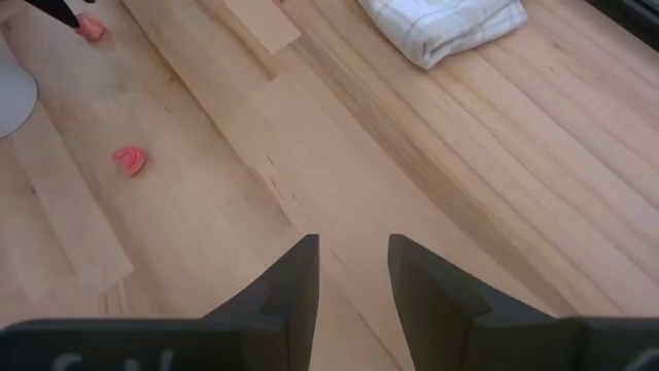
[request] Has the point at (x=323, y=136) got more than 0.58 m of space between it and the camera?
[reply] no
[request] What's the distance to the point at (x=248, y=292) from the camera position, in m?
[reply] The depth is 0.066 m.
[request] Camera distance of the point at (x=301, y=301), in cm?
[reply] That's 6.9 cm.
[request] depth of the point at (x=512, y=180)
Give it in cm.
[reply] Depth: 30.2 cm.
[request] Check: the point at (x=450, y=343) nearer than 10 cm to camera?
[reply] yes
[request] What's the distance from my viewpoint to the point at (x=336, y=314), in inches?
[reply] I'd say 11.0 in.
